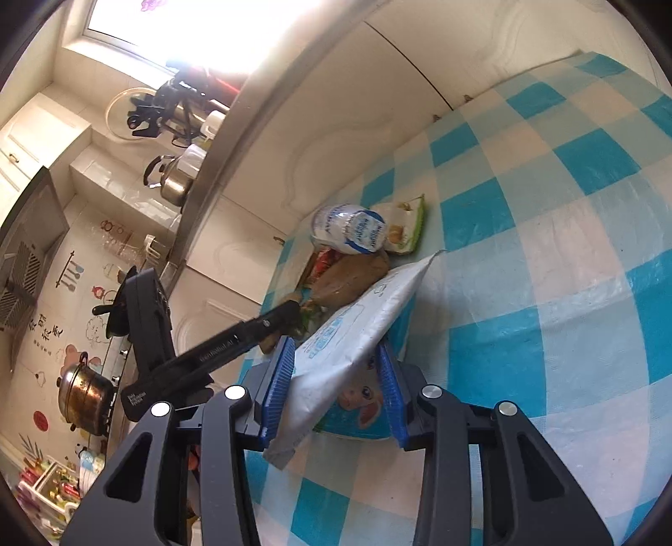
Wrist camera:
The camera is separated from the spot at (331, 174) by thirty-nine centimetres.
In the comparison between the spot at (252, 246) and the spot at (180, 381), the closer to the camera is the spot at (180, 381).
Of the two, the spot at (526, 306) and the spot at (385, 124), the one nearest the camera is the spot at (526, 306).
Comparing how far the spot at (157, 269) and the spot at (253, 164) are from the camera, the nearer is the spot at (253, 164).
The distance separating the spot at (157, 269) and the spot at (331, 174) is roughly one hundred eight centimetres.
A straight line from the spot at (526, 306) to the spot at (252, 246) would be fifty-nine centimetres long.
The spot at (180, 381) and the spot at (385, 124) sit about thirty-six centimetres from each other.
